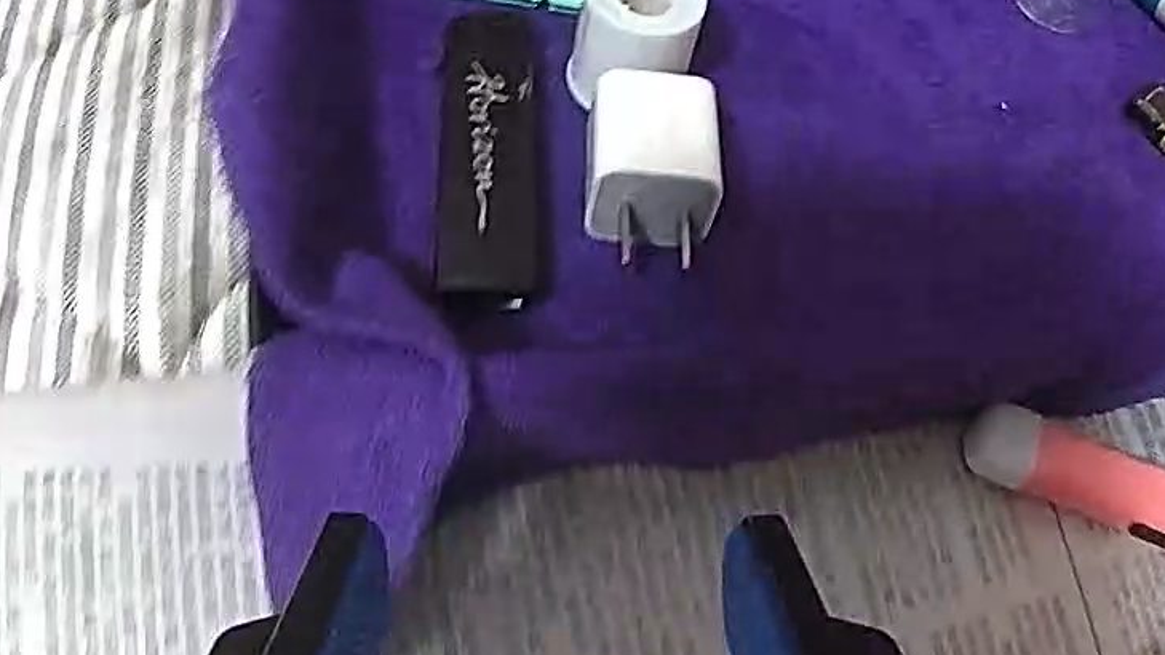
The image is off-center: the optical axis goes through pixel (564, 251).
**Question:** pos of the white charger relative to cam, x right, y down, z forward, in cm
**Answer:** 2.1, -3.3, 20.2

